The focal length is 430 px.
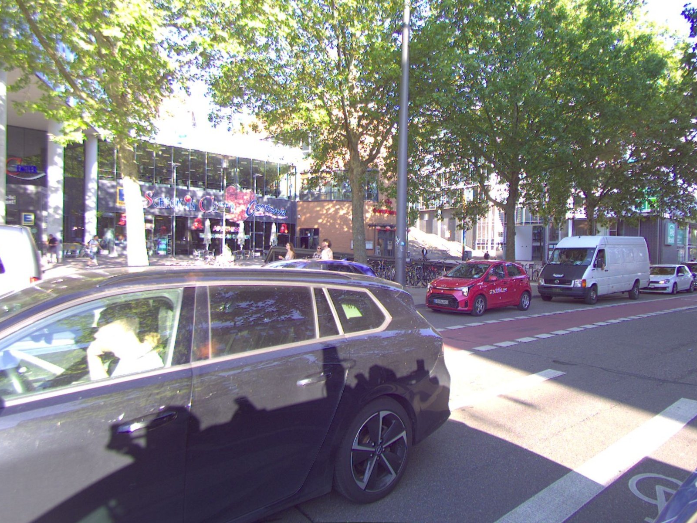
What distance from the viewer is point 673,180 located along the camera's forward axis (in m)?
27.2

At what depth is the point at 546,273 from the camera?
15980mm

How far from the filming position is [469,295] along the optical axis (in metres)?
11.3

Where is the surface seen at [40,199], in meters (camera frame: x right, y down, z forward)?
(-20.53, -3.95, 29.35)

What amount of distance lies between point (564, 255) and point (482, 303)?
295 inches

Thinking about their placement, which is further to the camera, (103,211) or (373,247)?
(373,247)

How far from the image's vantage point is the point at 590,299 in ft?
49.7

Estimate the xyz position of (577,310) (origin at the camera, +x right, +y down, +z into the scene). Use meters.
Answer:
(6.67, 1.39, 12.41)

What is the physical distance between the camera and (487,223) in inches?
2835

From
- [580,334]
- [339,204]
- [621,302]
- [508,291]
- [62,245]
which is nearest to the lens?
[580,334]

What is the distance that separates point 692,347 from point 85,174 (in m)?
38.8

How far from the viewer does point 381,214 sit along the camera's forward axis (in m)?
45.5

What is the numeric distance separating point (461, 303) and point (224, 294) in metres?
9.68

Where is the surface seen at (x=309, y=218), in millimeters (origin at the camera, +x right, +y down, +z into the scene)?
(-4063, -4381, 45929)

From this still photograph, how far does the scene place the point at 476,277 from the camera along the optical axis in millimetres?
11614

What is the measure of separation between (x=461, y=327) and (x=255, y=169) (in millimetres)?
45184

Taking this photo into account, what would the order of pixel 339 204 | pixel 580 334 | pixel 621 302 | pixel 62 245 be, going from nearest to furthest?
pixel 580 334 < pixel 621 302 < pixel 62 245 < pixel 339 204

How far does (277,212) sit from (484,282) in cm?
3589

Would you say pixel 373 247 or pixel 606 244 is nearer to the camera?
pixel 606 244

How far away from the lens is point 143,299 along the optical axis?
86.2 inches

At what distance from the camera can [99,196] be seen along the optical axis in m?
35.9

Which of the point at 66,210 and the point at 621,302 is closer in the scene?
the point at 621,302

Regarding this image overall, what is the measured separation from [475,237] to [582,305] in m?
61.4
